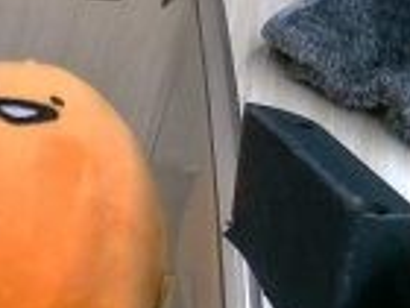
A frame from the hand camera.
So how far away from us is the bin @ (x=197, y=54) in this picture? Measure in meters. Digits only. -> 0.233
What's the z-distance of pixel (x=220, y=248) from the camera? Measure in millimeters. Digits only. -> 182
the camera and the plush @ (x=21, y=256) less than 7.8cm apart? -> nope
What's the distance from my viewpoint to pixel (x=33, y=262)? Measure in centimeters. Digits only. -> 19.6
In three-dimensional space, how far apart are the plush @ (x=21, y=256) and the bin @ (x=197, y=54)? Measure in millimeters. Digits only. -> 95
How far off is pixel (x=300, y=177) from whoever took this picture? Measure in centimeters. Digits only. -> 9.2
